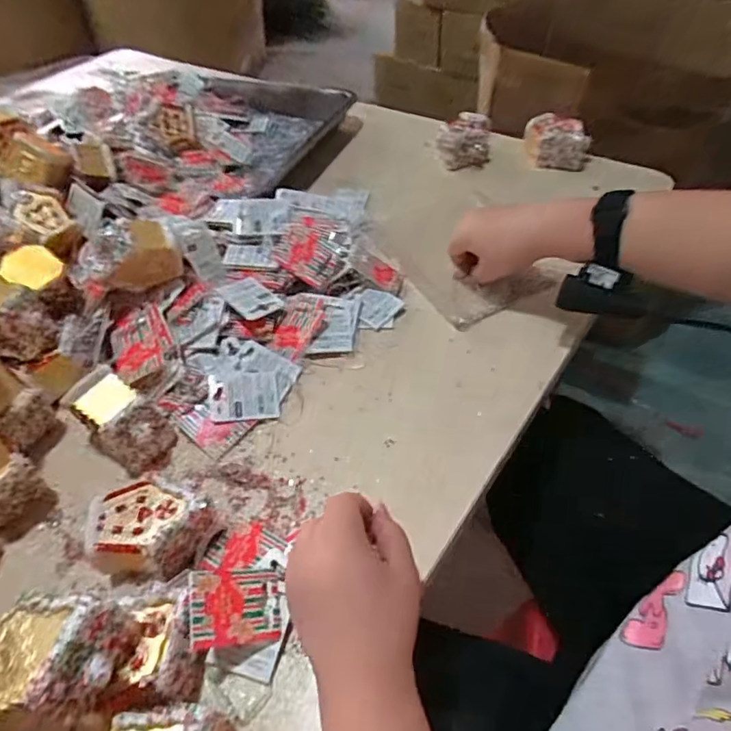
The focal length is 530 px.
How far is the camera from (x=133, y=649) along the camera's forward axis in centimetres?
31.3

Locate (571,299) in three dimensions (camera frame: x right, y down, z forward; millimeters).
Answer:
(179, -57, 464)

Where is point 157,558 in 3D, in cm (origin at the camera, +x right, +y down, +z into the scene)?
(-14.0, 12.9, 35.9)

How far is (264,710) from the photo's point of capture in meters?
0.325

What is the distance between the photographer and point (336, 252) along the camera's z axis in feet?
1.850

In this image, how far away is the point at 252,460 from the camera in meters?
0.449

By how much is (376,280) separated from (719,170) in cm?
103.1

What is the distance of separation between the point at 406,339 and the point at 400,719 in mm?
322

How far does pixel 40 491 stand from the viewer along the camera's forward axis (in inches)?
16.92

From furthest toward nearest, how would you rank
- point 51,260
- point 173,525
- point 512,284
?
1. point 512,284
2. point 51,260
3. point 173,525

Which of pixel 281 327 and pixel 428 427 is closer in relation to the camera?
pixel 428 427

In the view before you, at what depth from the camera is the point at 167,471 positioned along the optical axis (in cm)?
44.7

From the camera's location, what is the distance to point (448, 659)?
1.452 ft

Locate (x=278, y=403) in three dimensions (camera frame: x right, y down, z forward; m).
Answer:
(-0.079, 0.034, 0.481)

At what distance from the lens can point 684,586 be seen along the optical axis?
31.4 cm

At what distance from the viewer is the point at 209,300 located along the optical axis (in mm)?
527

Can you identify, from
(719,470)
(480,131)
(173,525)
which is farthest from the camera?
(719,470)

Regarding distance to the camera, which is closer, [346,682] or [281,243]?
[346,682]

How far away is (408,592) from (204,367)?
0.276 meters

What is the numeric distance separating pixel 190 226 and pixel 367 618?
435 millimetres

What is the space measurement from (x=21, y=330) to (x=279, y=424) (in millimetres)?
235

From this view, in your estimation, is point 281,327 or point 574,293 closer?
point 574,293

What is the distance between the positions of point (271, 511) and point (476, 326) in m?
0.265
